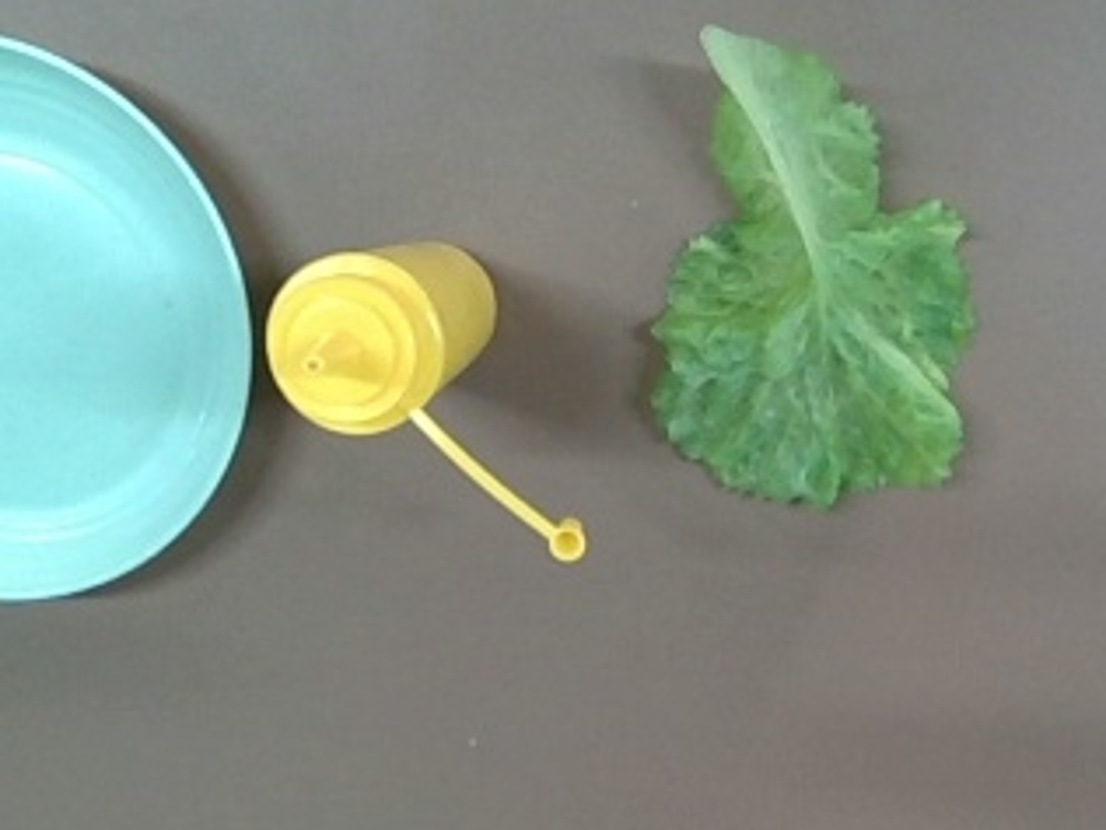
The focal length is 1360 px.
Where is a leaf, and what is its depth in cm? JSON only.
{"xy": [817, 327], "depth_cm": 47.6}
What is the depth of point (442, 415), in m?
0.51
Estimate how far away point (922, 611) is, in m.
0.53
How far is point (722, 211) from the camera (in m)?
0.48
